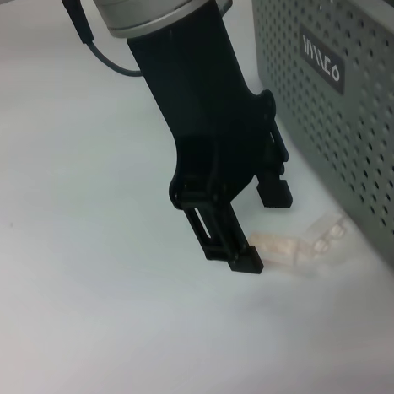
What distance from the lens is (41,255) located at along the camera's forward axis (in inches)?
14.45

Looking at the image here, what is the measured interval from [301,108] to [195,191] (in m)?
0.144

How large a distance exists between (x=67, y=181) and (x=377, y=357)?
0.264 metres

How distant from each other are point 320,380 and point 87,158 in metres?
0.258

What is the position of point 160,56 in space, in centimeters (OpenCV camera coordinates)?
(-1.5, -5.8, 21.0)

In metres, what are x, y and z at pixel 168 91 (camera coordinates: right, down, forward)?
(-0.013, -0.046, 0.224)

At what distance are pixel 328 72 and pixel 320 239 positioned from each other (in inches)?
4.12

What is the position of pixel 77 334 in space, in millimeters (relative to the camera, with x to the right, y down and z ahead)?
(-75, 86, 319)

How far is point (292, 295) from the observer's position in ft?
1.028

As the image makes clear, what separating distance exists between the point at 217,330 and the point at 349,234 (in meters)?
0.107

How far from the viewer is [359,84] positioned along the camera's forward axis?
10.28 inches

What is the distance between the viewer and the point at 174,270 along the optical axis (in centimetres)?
34.0

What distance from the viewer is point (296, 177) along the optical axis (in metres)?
0.378

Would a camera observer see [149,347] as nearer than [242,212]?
Yes

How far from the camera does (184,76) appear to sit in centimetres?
21.4

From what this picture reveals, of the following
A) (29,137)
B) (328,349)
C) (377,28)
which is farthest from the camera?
(29,137)

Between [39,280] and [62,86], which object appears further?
[62,86]

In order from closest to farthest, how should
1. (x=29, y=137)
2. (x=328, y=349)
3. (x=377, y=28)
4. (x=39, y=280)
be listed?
(x=377, y=28)
(x=328, y=349)
(x=39, y=280)
(x=29, y=137)

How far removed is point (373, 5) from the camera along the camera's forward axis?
0.726 ft

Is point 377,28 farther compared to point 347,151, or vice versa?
point 347,151

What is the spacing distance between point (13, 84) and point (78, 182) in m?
0.187

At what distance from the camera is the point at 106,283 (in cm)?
34.2

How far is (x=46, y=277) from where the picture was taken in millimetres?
353
